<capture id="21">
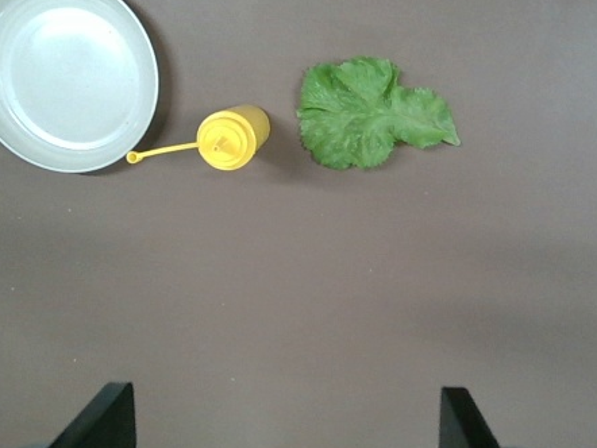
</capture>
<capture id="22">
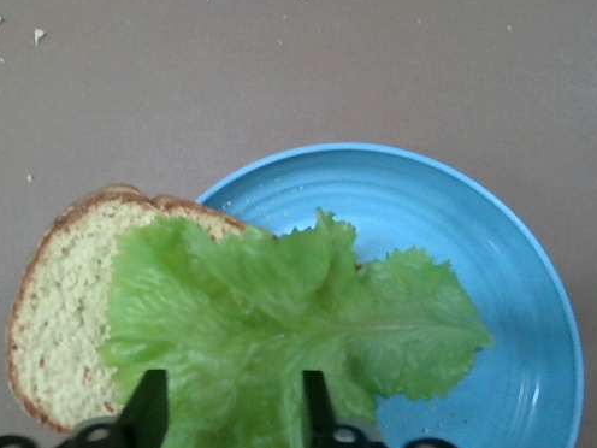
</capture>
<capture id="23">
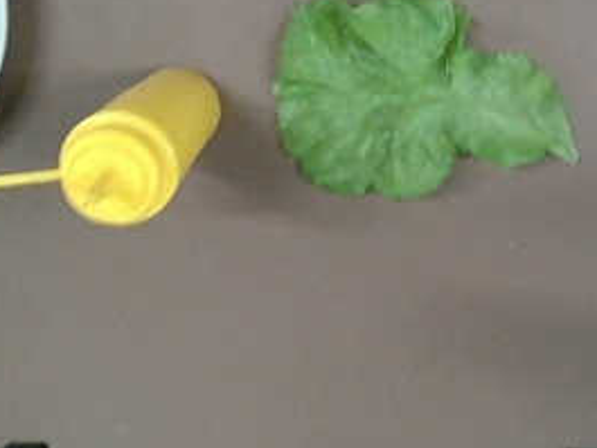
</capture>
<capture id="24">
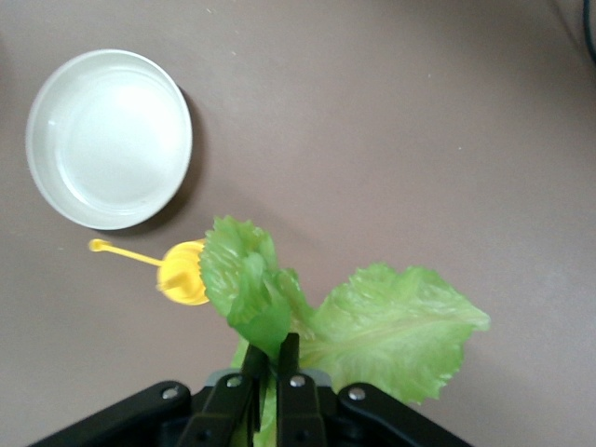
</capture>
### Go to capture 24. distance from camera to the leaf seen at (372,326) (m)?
around 0.173 m

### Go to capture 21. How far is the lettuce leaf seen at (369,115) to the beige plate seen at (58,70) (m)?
around 0.328 m

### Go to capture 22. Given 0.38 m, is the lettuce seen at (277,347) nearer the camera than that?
yes

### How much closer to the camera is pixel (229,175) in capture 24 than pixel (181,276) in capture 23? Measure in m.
0.119 m

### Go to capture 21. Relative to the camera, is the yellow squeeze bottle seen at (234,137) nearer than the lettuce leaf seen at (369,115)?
yes

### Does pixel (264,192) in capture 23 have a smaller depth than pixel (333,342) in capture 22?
no

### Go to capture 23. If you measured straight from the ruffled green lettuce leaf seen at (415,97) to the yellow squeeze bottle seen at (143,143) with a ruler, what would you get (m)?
around 0.171 m

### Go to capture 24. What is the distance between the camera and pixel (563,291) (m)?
around 0.358 m

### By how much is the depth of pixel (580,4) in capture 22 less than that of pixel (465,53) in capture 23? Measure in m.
0.218 m

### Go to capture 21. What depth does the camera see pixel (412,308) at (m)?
around 0.595 m

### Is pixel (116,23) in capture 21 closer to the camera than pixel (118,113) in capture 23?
no

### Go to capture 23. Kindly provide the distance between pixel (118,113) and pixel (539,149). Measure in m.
around 0.229 m

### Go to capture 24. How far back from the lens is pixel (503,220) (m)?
around 0.366 m

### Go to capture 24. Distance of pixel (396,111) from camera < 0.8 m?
yes

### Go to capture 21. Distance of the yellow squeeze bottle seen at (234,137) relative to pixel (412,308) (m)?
around 0.306 m

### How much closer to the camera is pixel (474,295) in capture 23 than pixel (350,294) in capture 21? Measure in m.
0.088 m

